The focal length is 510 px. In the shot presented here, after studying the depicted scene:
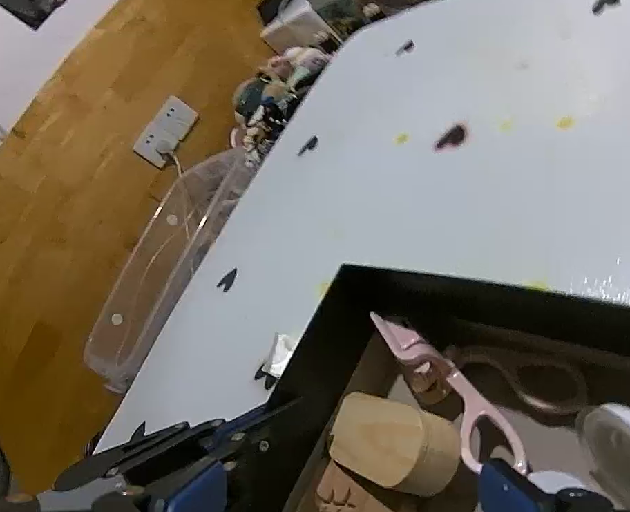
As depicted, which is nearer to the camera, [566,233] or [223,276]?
[566,233]

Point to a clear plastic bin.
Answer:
[159, 282]

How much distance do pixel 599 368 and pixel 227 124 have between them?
1188 millimetres

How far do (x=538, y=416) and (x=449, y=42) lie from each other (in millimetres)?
423

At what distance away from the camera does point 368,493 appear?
0.24 m

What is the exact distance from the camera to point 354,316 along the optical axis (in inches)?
11.17

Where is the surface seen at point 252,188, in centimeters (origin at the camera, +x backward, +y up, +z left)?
(-62.9, 8.3, 7.7)

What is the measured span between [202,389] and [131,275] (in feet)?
1.66

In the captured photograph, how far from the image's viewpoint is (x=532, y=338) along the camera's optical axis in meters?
0.22

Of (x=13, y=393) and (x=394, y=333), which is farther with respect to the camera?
(x=13, y=393)

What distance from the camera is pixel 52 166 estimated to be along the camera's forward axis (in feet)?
3.37

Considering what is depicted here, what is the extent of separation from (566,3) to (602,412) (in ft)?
1.35

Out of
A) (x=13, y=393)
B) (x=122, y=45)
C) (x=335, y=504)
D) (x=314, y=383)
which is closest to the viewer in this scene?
(x=335, y=504)

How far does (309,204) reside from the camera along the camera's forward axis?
19.84 inches

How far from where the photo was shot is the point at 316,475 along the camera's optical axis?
26.8 cm

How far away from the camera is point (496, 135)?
366 mm

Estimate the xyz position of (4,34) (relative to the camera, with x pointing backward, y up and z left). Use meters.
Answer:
(-0.948, 0.535, 0.711)

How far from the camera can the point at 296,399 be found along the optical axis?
0.27 m

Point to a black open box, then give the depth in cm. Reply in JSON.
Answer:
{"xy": [519, 302], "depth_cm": 20.0}
